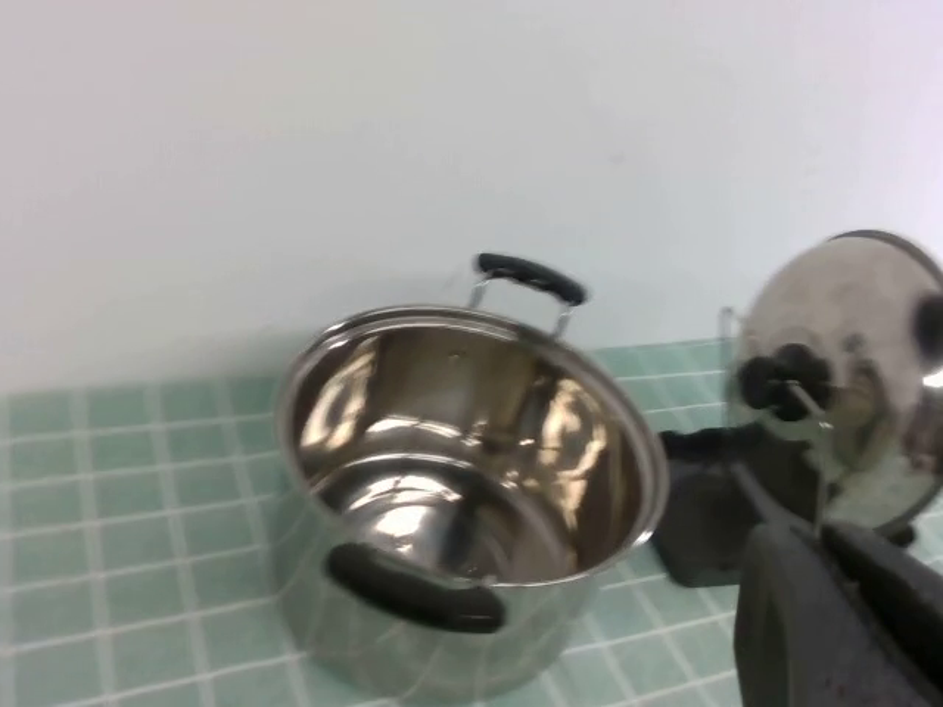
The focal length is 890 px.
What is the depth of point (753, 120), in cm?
71.4
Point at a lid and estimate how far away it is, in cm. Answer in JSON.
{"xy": [840, 346], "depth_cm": 58.9}
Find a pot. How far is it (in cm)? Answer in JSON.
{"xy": [473, 467], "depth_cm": 64.1}
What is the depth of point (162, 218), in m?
0.599
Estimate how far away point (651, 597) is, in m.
0.613
